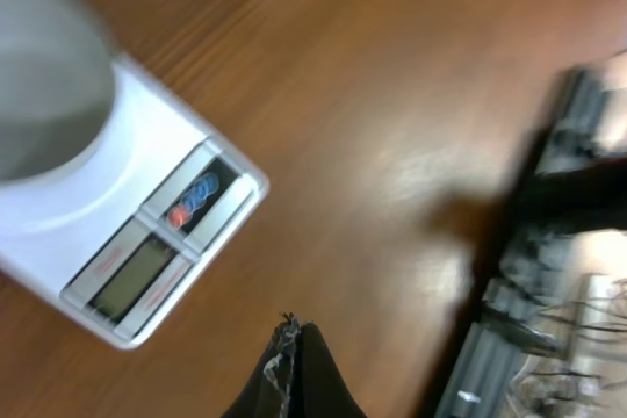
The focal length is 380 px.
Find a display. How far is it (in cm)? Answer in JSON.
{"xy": [137, 273], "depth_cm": 26.2}
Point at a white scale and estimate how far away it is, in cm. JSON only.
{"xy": [107, 233], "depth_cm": 25.7}
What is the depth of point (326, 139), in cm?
35.0
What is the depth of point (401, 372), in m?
0.329
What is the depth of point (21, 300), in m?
0.254
